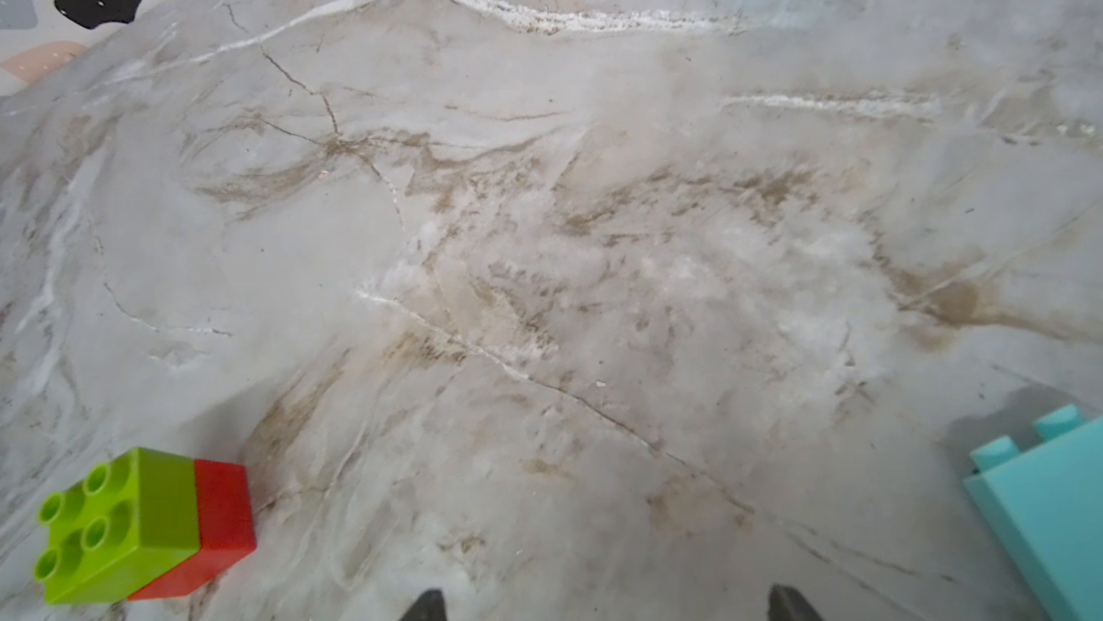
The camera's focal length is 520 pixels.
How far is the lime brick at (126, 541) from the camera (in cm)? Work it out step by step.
True size ≈ 3.6 cm
Edges: (86, 477), (151, 581)
Apparent size = √((151 - 86)² + (581 - 477)²) = 123 px
Depth = focal length · true size / apparent size = 520 · 3.6 / 123 = 15.2 cm
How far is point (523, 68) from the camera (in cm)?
22.6
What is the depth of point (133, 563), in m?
0.155
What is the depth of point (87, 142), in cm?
31.1
